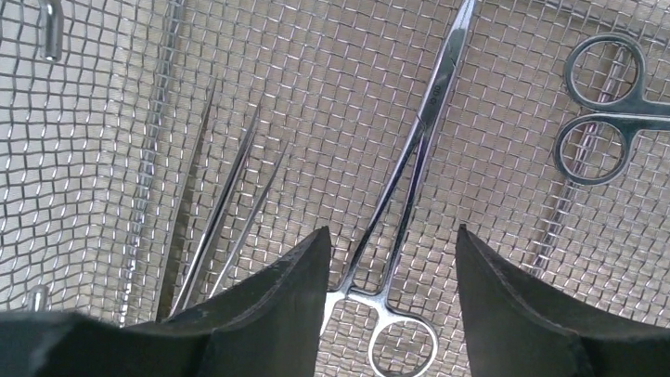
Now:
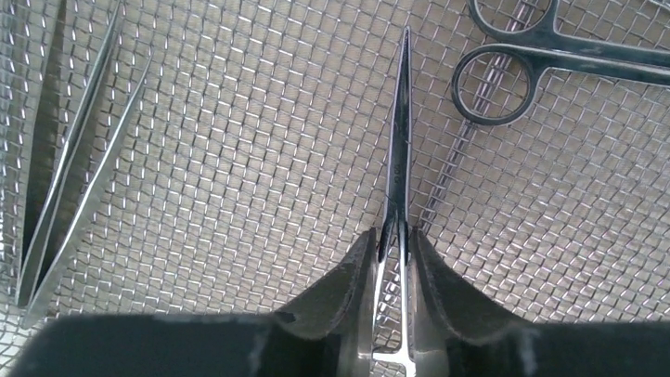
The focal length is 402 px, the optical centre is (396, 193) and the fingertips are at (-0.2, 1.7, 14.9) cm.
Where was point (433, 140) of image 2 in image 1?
[539, 203]
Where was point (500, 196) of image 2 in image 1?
[603, 249]
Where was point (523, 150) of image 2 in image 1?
[622, 205]
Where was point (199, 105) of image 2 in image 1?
[322, 189]
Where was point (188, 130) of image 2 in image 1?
[311, 213]
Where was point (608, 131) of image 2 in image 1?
out of view
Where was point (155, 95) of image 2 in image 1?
[282, 184]
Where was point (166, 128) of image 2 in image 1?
[290, 213]
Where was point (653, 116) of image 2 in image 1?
out of view
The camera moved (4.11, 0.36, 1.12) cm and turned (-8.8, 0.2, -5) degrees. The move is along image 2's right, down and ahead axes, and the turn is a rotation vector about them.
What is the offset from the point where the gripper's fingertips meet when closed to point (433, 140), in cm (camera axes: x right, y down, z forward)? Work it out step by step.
In image 1: (539, 203)
Lens distortion: small
With the camera's turn undone = (539, 203) rotated by (8.8, -0.2, 5) degrees = (540, 154)
Disparity in x = 540 - 433 = 107 px
Pixels from centre = 540 - 396 = 144 px
Depth = (focal length * move right - pixels from centre * move ahead) / disparity = (402 * 4.11 - 144 * 1.12) / 107 = (1652.22 - 161.28) / 107 = 1490.94 / 107 = 13.9 cm
Right of the camera = (x - centre x) * depth / focal length = (433 - 396) * 13.9 / 402 = 1.3 cm
Down from the camera = (y - centre y) * depth / focal length = (140 - 193) * 13.9 / 402 = -1.8 cm
Offset = (right, down, depth) - fingertips = (1.3, -1.8, 13.9) - (-0.2, 1.7, 14.9) = (1.5, -3.5, -1.0) cm
Is that point where the fingertips would close? no
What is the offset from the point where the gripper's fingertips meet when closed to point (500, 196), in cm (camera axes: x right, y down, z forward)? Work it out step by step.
In image 1: (603, 249)
Lens distortion: small
With the camera's turn undone = (603, 249) rotated by (8.8, -0.2, 5) degrees = (596, 204)
Disparity in x = 596 - 500 = 96 px
Pixels from centre = 596 - 396 = 200 px
Depth = (focal length * move right - pixels from centre * move ahead) / disparity = (402 * 4.11 - 200 * 1.12) / 96 = (1652.22 - 224) / 96 = 1428.22 / 96 = 14.9 cm
Right of the camera = (x - centre x) * depth / focal length = (500 - 396) * 14.9 / 402 = 3.9 cm
Down from the camera = (y - centre y) * depth / focal length = (196 - 193) * 14.9 / 402 = 0.1 cm
Offset = (right, down, depth) - fingertips = (3.9, 0.1, 14.9) - (-0.2, 1.7, 14.9) = (4.1, -1.6, 0.0) cm
Is that point where the fingertips would close? maybe
